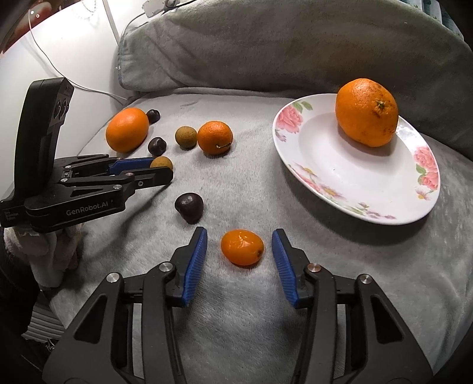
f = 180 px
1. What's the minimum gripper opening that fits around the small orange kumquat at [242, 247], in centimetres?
2.9 cm
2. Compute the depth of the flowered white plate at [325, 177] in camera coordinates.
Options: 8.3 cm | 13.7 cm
13.7 cm
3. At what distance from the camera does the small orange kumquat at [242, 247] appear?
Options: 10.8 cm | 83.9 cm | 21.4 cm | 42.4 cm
10.8 cm
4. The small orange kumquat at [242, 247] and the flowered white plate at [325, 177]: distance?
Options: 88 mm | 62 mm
88 mm
